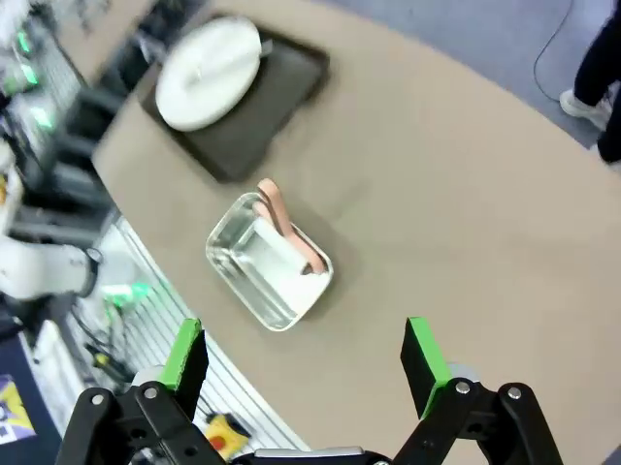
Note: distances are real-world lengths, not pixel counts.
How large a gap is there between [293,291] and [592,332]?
43.3 cm

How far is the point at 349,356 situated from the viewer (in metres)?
0.468

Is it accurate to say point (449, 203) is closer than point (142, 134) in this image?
Yes

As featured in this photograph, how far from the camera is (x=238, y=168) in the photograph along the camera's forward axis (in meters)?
0.576

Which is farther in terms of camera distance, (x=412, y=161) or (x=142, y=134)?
(x=142, y=134)

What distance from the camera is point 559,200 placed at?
39.0cm

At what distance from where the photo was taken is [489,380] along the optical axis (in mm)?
397

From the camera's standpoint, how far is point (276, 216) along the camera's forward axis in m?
0.409

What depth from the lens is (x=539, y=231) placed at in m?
0.397

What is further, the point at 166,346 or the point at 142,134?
the point at 166,346

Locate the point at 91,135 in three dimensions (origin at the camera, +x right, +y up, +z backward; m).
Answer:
(-1.159, 0.541, -1.548)

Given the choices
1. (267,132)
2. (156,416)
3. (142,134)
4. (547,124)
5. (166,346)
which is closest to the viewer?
(156,416)

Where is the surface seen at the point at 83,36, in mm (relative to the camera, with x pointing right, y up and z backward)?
(-1231, 1088, -1390)

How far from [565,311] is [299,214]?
1.327 ft

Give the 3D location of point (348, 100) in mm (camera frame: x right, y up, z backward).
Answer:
(57, 216, -523)

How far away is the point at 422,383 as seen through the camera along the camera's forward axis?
10.9 cm

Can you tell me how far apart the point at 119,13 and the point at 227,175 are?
4.696 feet

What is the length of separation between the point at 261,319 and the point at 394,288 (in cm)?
18.2

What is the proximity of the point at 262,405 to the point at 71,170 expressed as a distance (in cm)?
169.0

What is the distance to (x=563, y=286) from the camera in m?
0.376

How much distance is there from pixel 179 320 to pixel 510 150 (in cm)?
74.1

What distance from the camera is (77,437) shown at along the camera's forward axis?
0.220 feet

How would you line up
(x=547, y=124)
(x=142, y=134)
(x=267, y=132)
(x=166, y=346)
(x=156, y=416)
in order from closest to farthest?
(x=156, y=416) → (x=547, y=124) → (x=267, y=132) → (x=142, y=134) → (x=166, y=346)
